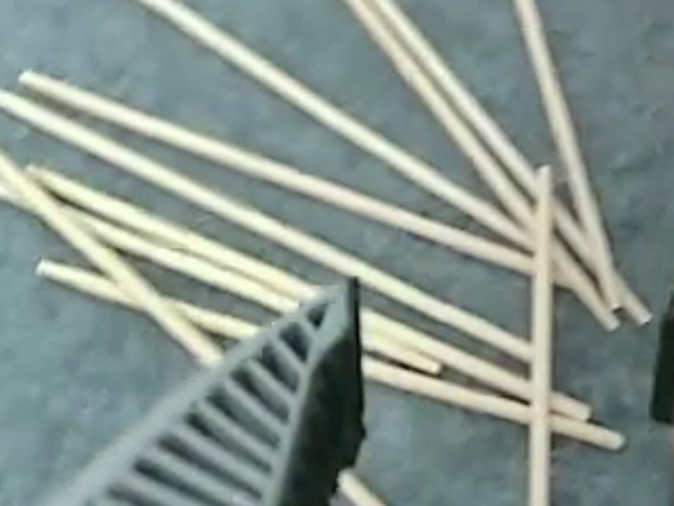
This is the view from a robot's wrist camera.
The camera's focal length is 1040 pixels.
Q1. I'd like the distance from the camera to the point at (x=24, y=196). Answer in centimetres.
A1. 33.5 cm

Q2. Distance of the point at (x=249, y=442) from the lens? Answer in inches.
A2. 4.1 in

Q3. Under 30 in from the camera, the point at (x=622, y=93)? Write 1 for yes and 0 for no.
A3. 1

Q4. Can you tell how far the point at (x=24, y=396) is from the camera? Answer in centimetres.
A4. 32.7 cm

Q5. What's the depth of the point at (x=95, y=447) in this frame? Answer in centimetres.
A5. 32.6 cm

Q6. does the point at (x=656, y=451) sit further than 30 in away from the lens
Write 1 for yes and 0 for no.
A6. 0

